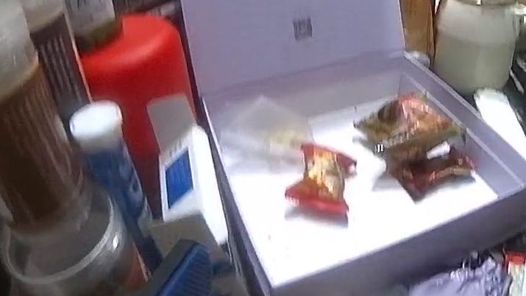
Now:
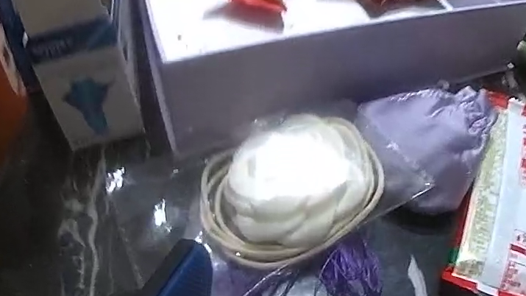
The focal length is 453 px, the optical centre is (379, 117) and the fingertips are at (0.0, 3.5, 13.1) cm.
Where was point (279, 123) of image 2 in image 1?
out of view
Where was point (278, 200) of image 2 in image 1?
out of view
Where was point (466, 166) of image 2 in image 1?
out of view
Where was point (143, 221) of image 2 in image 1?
out of view
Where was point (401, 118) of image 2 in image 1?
out of view
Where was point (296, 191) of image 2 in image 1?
out of view
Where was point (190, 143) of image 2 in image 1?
out of view
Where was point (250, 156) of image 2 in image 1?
out of view
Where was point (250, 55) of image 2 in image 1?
[331, 271]
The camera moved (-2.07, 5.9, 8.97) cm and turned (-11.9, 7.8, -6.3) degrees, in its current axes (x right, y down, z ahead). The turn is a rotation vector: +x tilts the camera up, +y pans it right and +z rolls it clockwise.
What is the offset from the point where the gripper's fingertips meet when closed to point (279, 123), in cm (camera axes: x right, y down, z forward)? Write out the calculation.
In image 1: out of view, so can't triangulate
Depth ~ 20.0 cm
Right of the camera = (x - centre x) * depth / focal length = (279 - 379) * 20.0 / 453 = -4.4 cm
Down from the camera = (y - centre y) * depth / focal length = (123 - 117) * 20.0 / 453 = 0.3 cm
Offset = (right, down, depth) - fingertips = (-4.4, 0.3, 20.0) - (0.0, 3.5, 13.1) = (-4.4, -3.2, 6.9) cm
Is that point where the fingertips would close? no
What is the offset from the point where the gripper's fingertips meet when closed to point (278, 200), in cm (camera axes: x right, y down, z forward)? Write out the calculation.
In image 1: out of view, so can't triangulate
Depth ~ 17.3 cm
Right of the camera ~ -4.0 cm
Down from the camera ~ 3.3 cm
Offset = (right, down, depth) - fingertips = (-4.0, 3.3, 17.3) - (0.0, 3.5, 13.1) = (-4.0, -0.2, 4.2) cm
Is that point where the fingertips would close? no
